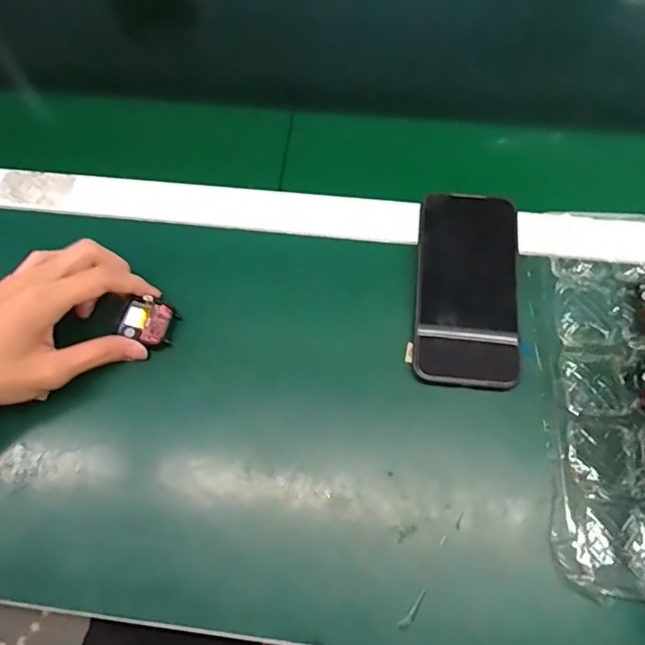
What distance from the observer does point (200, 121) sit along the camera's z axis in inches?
24.19

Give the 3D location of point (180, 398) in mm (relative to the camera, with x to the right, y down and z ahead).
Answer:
(-116, 61, 433)

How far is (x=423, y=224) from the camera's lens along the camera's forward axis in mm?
438

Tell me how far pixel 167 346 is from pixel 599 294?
34.2cm

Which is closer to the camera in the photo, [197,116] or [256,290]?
[256,290]

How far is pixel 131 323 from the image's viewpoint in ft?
1.372

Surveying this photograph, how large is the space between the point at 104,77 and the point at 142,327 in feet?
3.744

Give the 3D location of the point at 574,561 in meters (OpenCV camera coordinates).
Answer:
(0.162, 0.154, 0.342)

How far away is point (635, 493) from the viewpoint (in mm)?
360

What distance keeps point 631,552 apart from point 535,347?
0.148 meters

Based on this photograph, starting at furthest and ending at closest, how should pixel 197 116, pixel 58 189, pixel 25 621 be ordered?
pixel 25 621, pixel 197 116, pixel 58 189

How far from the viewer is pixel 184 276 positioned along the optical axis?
440 mm

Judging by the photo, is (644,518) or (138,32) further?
(138,32)

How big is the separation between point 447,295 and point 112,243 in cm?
28.6

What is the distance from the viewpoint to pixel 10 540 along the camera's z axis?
39.2cm

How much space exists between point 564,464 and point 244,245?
0.958ft

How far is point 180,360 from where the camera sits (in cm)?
42.9

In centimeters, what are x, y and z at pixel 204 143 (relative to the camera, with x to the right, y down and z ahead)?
(-14.0, -21.1, 63.1)

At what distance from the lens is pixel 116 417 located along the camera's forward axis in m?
0.422

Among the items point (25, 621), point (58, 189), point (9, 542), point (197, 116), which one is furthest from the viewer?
point (25, 621)

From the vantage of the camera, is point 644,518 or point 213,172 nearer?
point 644,518

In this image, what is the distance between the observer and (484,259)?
0.426 m

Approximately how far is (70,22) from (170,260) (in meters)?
0.969
